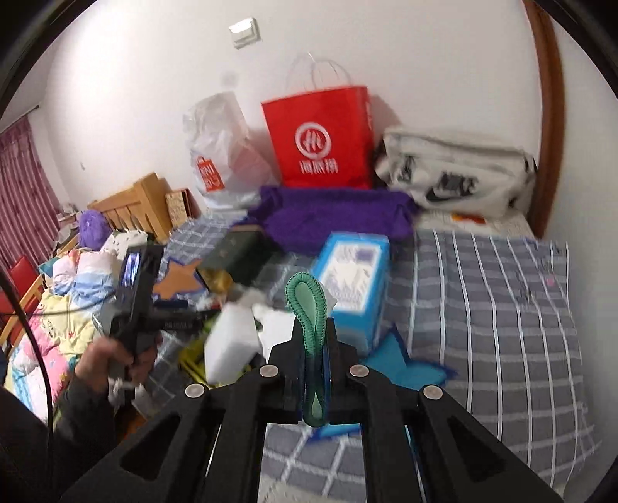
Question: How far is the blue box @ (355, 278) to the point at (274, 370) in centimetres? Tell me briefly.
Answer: Roughly 21.6 cm.

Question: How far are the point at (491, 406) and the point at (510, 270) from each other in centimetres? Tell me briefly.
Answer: It's about 23.9 cm.

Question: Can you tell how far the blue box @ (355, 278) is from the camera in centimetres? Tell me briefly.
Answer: Depth: 28.4 cm.

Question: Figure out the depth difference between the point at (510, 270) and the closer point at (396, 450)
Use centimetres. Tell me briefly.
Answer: The point at (510, 270) sits 25.7 cm further back.

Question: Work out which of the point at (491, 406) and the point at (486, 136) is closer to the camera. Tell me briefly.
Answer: Should be the point at (491, 406).

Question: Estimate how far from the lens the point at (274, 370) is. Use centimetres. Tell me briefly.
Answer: 8.0 cm from the camera.

